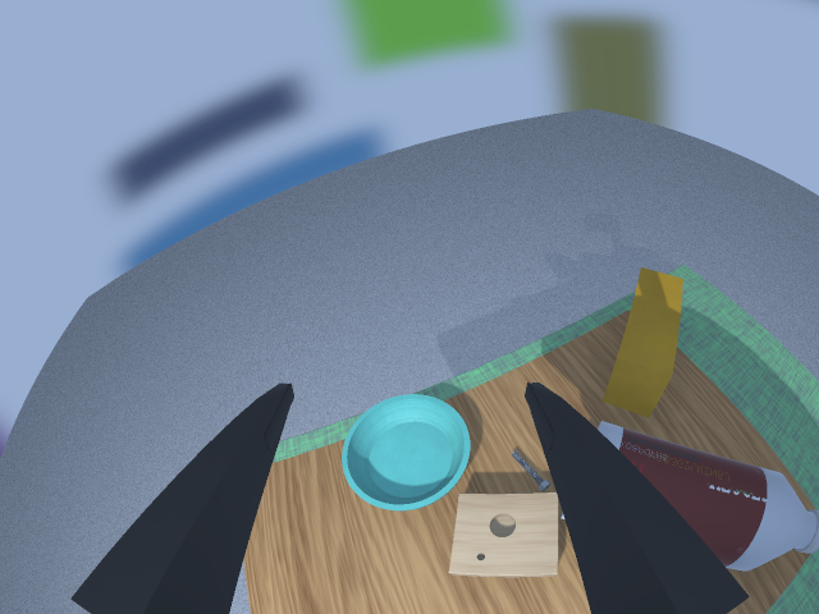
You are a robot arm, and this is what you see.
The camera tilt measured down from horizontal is 39 deg.
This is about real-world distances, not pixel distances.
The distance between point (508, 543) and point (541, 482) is 5.2 cm.
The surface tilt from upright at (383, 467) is 90 deg.
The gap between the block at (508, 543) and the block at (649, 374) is 9.4 cm.
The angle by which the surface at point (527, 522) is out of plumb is 90 deg.
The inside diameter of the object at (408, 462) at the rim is 9.0 cm.
